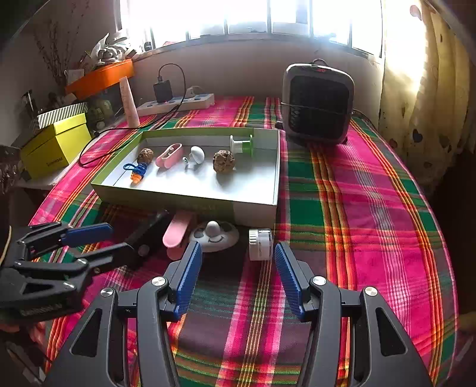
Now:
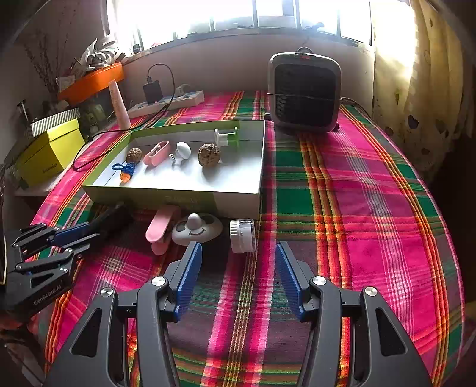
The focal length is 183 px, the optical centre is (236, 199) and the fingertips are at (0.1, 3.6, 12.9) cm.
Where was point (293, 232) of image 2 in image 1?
[305, 242]
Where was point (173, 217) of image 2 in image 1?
[190, 223]
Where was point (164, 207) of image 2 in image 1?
[181, 212]
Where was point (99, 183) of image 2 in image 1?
[109, 183]
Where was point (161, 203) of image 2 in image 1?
[177, 208]
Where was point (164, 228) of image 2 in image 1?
[182, 234]
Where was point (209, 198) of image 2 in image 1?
[227, 206]
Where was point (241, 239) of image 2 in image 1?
[259, 248]
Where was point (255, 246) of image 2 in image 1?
[271, 255]
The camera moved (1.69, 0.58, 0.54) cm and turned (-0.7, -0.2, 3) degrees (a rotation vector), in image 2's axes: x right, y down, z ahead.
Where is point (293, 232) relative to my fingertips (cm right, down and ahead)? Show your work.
Same point in image 1: (305, 242)
Lens distortion: too large to triangulate
Depth ≈ 15.7 cm
Right of the camera = (x − centre x) × depth ÷ focal length = (293 − 236) × 15.7 ÷ 183 = 4.9 cm
Down from the camera = (y − centre y) × depth ÷ focal length = (232 − 199) × 15.7 ÷ 183 = 2.8 cm
From the fingertips = (right, down, depth) − fingertips = (4.9, 2.8, 15.7) − (0.1, 3.6, 12.9) = (4.8, -0.8, 2.8) cm
Would the fingertips close on that exact spot? no
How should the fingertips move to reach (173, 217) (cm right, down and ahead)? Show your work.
Same point in image 1: (190, 223)
Lens distortion: too large to triangulate
Depth ≈ 15.9 cm
Right of the camera ≈ -5.8 cm
Down from the camera ≈ 1.6 cm
From the fingertips = (right, down, depth) − fingertips = (-5.8, 1.6, 15.9) − (0.1, 3.6, 12.9) = (-5.9, -2.0, 3.0) cm
Would the fingertips close on that exact spot? no
